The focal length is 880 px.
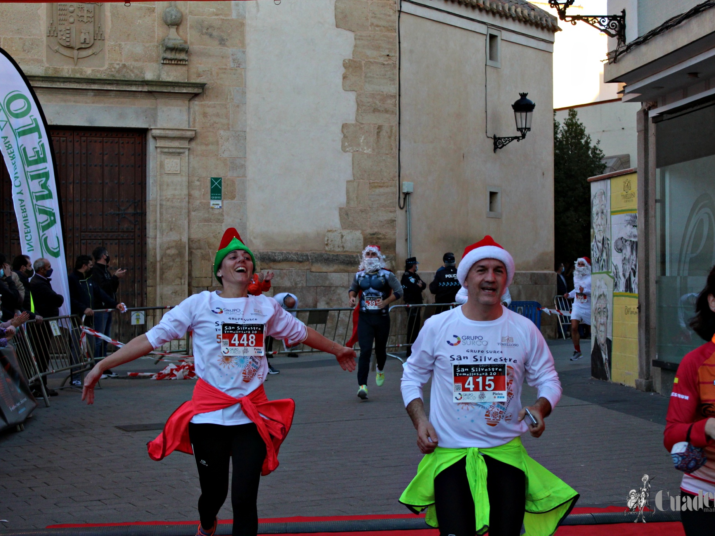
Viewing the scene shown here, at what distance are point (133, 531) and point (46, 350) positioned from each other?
21.1 ft

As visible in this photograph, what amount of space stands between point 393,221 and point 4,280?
28.5 feet

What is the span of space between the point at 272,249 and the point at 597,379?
7.36m

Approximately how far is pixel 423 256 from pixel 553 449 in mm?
11183

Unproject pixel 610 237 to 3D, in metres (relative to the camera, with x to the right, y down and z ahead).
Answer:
(3.40, -0.40, 11.75)

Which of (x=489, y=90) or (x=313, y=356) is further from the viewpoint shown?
(x=489, y=90)

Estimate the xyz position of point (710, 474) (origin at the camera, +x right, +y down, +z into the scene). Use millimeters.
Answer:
(1386, 813, 3422)

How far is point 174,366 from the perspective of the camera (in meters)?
13.0

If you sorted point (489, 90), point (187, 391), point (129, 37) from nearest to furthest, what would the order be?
point (187, 391), point (129, 37), point (489, 90)

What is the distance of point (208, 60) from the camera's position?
16.7 metres

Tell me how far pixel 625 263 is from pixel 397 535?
279 inches

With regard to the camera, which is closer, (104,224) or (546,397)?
(546,397)

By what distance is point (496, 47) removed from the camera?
2064 cm

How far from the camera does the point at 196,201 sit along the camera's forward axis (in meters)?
16.6

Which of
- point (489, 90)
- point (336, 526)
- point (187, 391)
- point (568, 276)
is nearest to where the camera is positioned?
point (336, 526)

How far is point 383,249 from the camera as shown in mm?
17775

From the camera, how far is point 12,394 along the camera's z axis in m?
8.87

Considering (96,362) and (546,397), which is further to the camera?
(96,362)

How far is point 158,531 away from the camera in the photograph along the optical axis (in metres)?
5.24

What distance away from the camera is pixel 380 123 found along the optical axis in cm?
1787

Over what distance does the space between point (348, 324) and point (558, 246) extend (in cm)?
1730

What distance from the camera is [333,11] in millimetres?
17590

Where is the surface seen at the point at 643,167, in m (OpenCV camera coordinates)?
(3.59, -1.26, 10.93)
